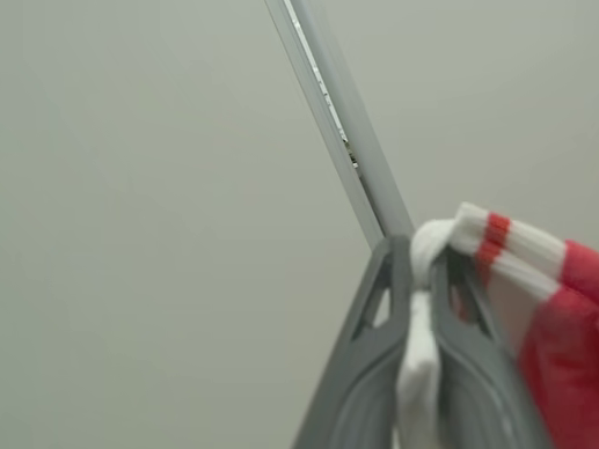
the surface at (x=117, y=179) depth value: 65.1 cm.
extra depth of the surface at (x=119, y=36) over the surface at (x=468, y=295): 58.6 cm.
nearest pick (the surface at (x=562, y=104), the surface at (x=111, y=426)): The surface at (x=111, y=426).
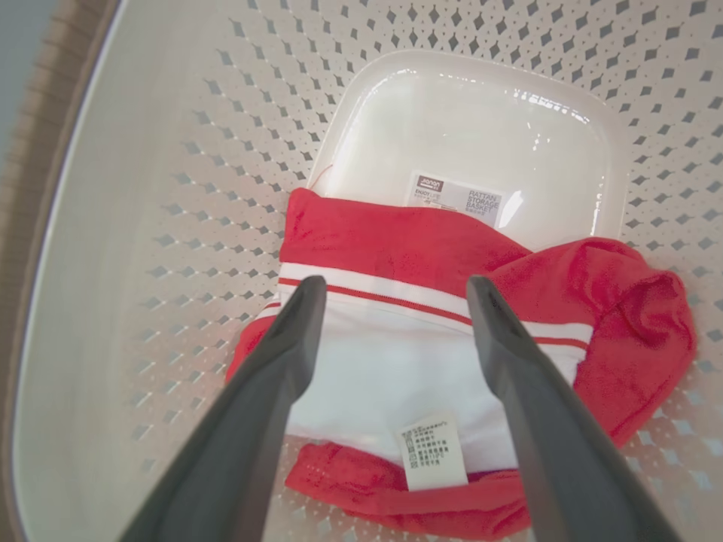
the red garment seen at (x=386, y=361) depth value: 17.1 cm.
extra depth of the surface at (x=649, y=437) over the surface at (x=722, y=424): 3.0 cm.
